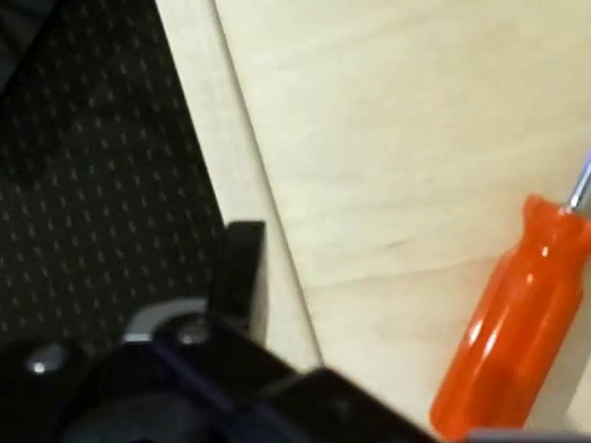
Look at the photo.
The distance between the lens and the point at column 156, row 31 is 101 centimeters.
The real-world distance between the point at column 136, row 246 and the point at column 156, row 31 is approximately 27 centimeters.
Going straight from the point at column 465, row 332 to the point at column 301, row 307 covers 6 centimeters.
